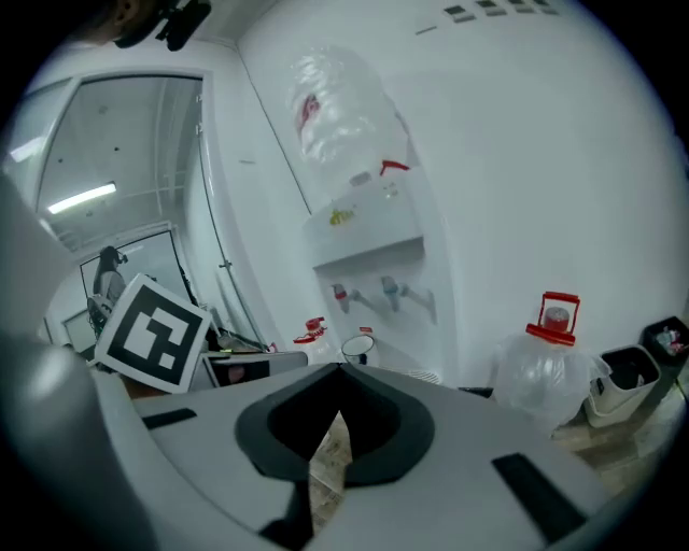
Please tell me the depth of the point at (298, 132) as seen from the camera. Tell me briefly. Relative to the camera, the point at (298, 132) sits at a depth of 32.1 centimeters.
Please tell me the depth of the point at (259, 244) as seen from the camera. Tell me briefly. Relative to the camera, the point at (259, 244) sits at a depth of 72.6 centimeters.
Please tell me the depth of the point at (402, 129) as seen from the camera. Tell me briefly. Relative to the camera, the point at (402, 129) sits at a depth of 29.0 centimeters.
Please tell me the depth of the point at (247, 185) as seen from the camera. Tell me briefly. Relative to the camera, the point at (247, 185) sits at a depth of 69.2 centimeters.
